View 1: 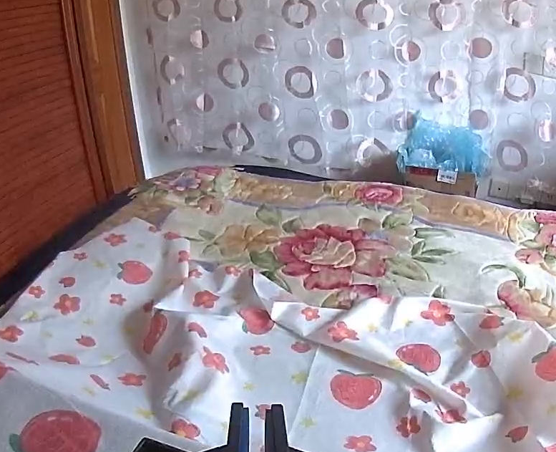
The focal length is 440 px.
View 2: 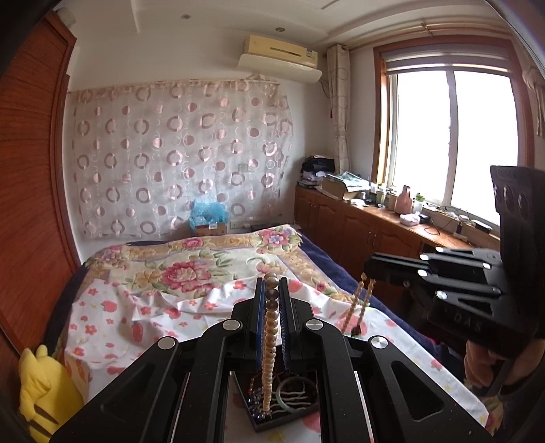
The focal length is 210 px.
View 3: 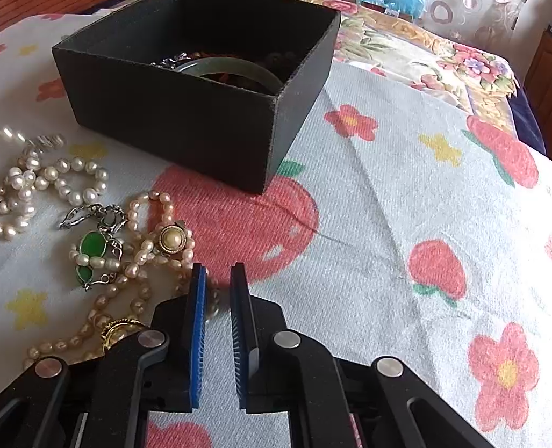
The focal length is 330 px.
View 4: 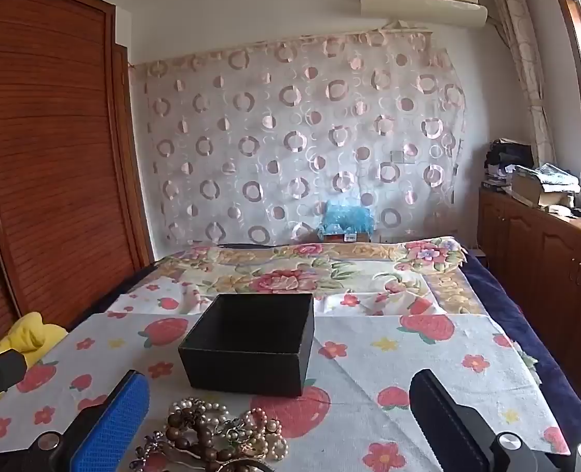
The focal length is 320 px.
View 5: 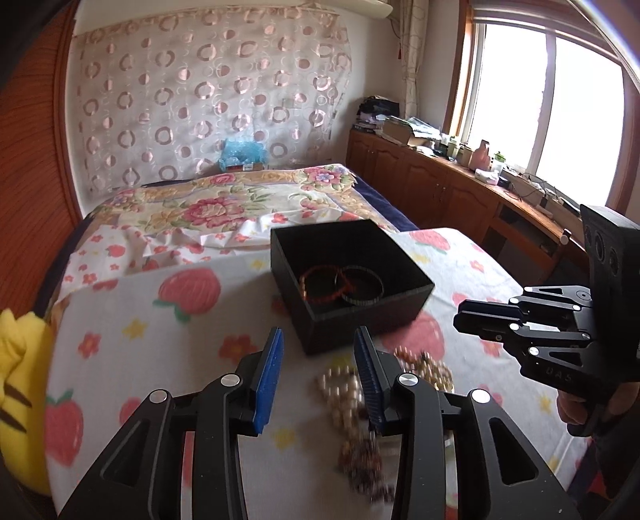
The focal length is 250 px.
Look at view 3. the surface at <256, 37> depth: 0.2 m.
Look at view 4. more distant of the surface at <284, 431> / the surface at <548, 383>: The surface at <548, 383>.
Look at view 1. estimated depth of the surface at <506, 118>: 1.7 m.
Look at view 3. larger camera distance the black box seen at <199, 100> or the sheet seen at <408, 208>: The sheet.
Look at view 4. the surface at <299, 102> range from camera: 2.0 m.
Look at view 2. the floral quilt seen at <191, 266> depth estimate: 1.1 m.
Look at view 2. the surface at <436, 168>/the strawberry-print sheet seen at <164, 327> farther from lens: The surface at <436, 168>.
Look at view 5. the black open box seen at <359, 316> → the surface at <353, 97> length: 2.3 m.
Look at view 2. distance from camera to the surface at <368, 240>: 1.5 m.
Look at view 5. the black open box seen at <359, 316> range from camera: 0.2 m.
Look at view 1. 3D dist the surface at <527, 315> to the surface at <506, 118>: 1.2 m.
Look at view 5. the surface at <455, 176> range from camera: 1.2 m.
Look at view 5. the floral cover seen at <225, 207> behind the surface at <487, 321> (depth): 0.8 m.
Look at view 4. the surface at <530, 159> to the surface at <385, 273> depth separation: 0.4 m.
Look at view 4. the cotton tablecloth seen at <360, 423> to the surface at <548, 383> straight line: 0.7 m.
